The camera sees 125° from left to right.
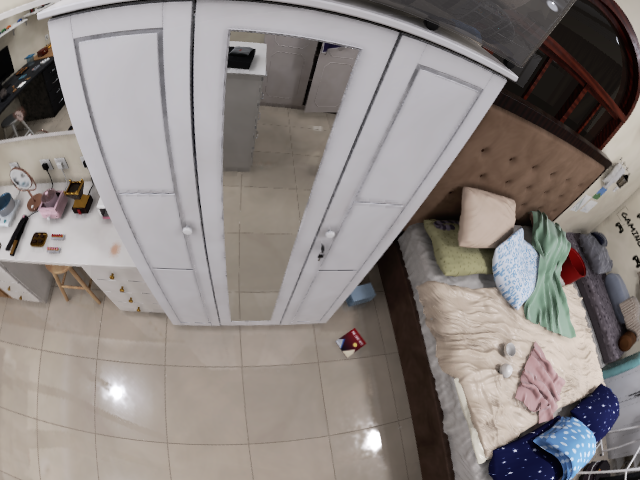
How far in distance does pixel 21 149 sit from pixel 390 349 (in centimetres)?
284.8

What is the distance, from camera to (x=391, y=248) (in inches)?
84.56

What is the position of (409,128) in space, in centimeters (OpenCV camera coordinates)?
(22.9, -28.5, 68.7)

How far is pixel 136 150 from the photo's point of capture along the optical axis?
610 millimetres

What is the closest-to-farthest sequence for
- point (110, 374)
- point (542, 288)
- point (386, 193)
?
1. point (386, 193)
2. point (110, 374)
3. point (542, 288)

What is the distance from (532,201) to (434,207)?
97.9 cm

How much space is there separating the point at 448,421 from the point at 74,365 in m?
2.456

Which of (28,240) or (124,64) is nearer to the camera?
(124,64)

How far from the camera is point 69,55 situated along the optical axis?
0.355 metres

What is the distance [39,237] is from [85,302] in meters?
0.766

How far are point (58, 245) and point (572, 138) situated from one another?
315.0 centimetres

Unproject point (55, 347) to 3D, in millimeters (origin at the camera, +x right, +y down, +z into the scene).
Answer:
(-1884, 766, 1375)

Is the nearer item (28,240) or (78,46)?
(78,46)

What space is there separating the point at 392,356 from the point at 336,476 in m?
0.975

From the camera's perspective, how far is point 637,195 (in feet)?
7.416

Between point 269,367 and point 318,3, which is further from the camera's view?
point 269,367

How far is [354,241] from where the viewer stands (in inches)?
44.08

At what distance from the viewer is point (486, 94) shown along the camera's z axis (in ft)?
1.969

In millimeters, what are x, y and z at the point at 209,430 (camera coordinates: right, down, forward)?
(-684, 1179, 1454)

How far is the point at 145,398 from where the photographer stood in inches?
56.73

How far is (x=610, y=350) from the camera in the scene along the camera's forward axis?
203.5 centimetres

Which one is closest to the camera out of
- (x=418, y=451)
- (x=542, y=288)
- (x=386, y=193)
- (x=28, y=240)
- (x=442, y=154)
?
(x=442, y=154)

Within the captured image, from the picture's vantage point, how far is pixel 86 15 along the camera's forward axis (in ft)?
0.999
